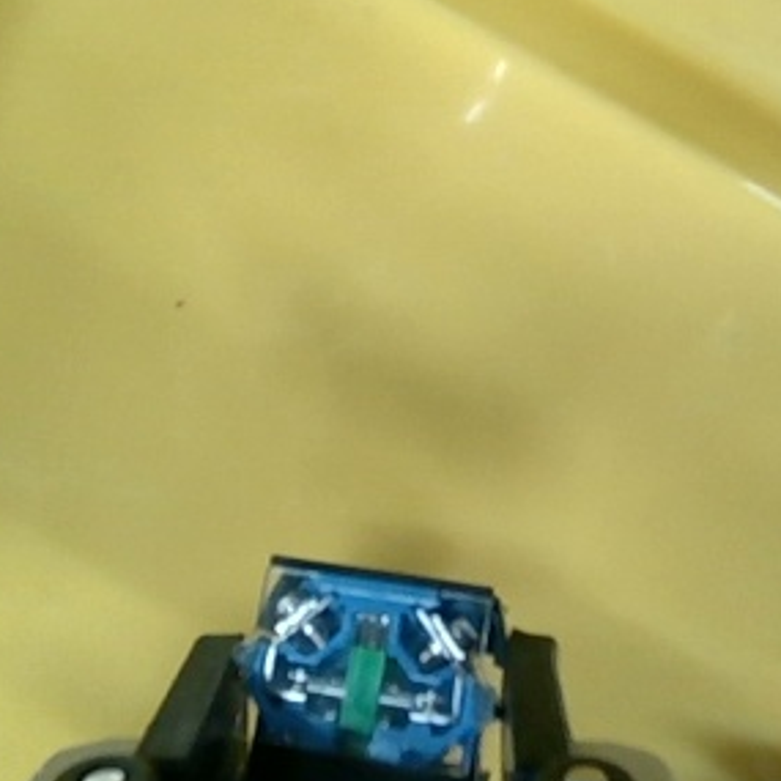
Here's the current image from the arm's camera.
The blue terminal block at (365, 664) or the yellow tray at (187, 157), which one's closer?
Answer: the blue terminal block
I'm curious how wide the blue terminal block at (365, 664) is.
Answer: about 2.5 centimetres
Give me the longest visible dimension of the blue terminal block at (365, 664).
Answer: about 3.5 centimetres
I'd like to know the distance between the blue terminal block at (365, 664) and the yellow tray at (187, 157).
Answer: about 8.3 centimetres
